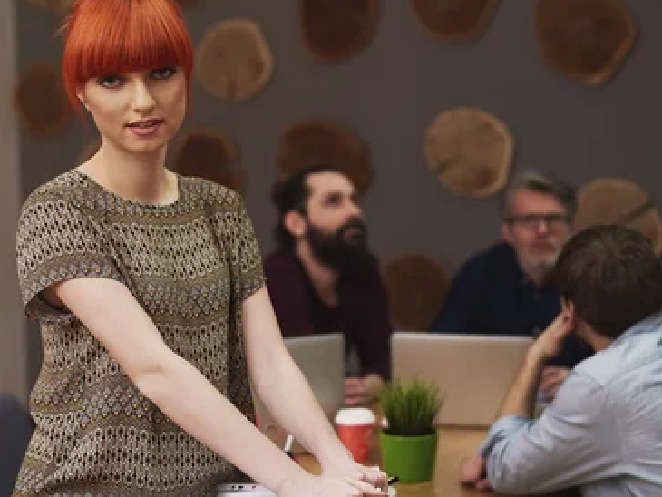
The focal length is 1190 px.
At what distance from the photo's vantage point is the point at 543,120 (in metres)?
4.26

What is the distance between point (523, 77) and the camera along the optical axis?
429 cm

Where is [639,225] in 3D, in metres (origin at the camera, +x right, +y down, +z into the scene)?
(1.05, -0.08, 4.09)

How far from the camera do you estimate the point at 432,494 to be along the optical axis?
220cm

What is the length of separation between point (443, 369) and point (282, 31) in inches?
92.7

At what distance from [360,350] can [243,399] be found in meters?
1.97

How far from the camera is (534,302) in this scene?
3.51 meters

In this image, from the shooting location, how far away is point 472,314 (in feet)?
11.7

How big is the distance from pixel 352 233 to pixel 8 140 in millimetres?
2284

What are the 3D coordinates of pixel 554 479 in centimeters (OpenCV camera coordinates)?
(41, 42, 218)

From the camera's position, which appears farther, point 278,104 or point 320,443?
point 278,104

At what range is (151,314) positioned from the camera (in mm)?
1379

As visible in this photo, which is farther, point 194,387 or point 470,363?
point 470,363

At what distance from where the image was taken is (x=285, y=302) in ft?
11.0

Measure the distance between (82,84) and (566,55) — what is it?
119 inches

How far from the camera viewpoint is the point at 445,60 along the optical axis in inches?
174

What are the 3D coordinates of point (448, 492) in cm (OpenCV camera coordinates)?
(22, 46, 223)

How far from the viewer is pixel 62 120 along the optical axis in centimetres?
515

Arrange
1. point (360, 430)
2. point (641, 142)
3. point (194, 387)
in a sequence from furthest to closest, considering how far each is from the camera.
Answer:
point (641, 142)
point (360, 430)
point (194, 387)

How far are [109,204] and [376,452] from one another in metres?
1.25

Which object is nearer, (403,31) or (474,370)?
(474,370)

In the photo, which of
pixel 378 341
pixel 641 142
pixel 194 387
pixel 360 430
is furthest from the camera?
pixel 641 142

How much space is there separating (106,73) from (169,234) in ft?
0.67
